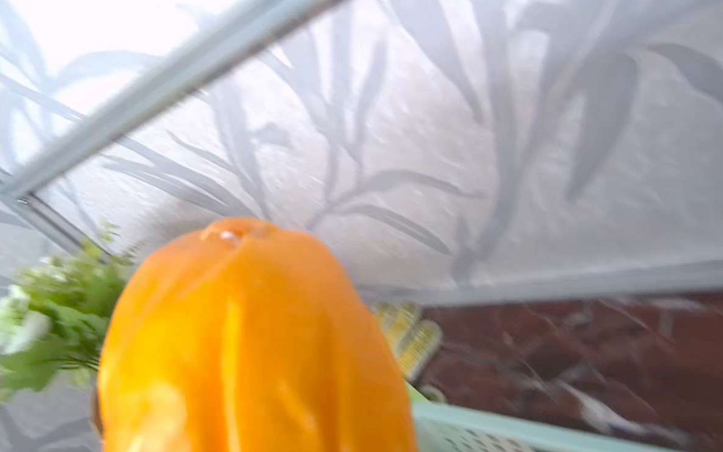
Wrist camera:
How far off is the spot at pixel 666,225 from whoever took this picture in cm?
43.7 cm
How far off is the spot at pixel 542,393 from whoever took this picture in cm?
43.9 cm
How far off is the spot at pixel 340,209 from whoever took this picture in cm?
50.3 cm
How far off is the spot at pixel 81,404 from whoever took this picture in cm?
67.0 cm
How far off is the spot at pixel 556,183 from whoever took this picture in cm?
42.3 cm
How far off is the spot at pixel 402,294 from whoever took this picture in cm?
59.2 cm
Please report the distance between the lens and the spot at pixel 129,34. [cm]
35.4 cm
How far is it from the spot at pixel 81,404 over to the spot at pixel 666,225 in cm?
84.1 cm
